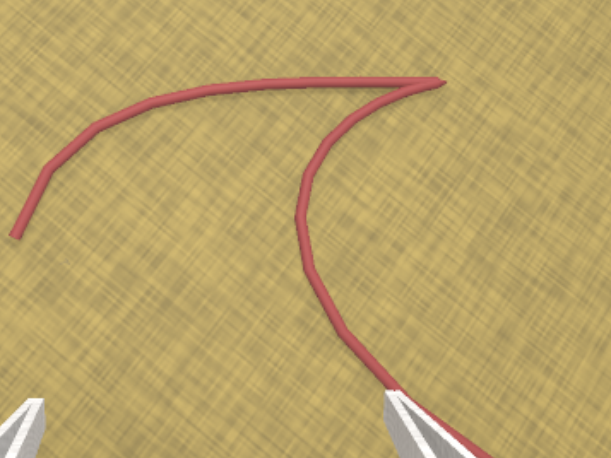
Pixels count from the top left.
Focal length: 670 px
[request] For this image, determine the depth of the spot at pixel 250,335. Measure in inches. Reply in plain English.
[reply] 8.8 inches from the camera.
[request] I'm trying to figure out if the spot at pixel 223,231 or the spot at pixel 538,81 is closer to the camera. Which? Reply in plain English.
[reply] The spot at pixel 223,231 is closest.
[request] Please compute the straight-line distance between the spot at pixel 125,397 and the spot at pixel 223,231. Measure in inches. Reply in plain English.
[reply] Roughly 2.4 inches in a straight line.
[request] Looking at this photo, is the spot at pixel 497,180 or the spot at pixel 125,397 farther from where the picture was taken? Reply in plain English.
[reply] The spot at pixel 497,180 is farther.
[request] what depth is the spot at pixel 486,323 at
Measure in inches. Reply in plain English.
[reply] About 9.6 inches from the camera.
[request] Measure the spot at pixel 250,335 to the spot at pixel 486,323, straight line. Measure in inches. Reply in plain English.
[reply] 3.2 inches or so.
